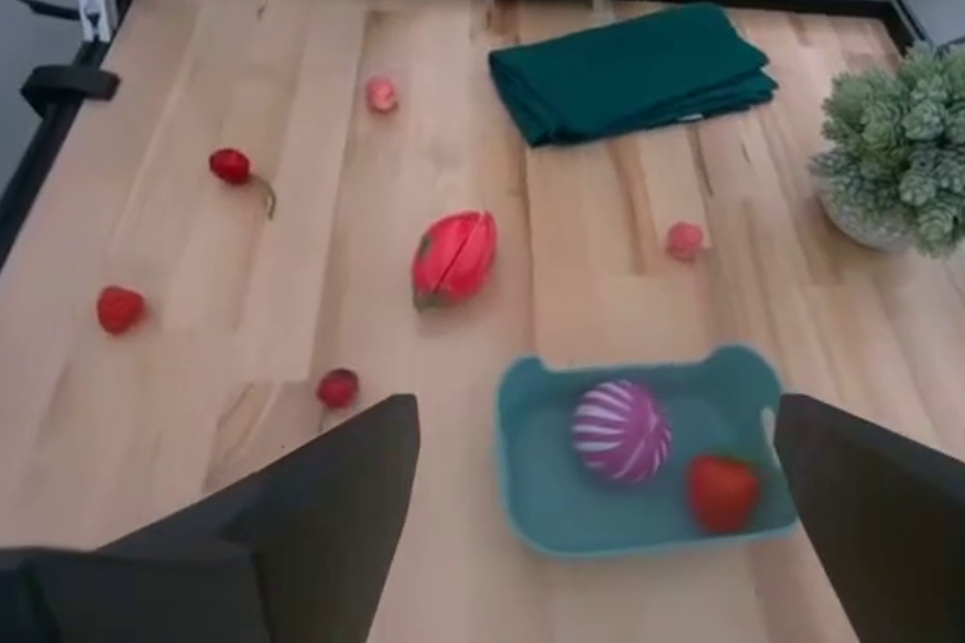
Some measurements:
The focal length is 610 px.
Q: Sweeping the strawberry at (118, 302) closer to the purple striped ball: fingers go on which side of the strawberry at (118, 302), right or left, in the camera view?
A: left
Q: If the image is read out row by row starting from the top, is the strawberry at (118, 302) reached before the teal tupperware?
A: yes
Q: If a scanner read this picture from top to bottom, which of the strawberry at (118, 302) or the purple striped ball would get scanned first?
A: the strawberry
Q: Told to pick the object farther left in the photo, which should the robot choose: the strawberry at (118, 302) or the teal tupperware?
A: the strawberry
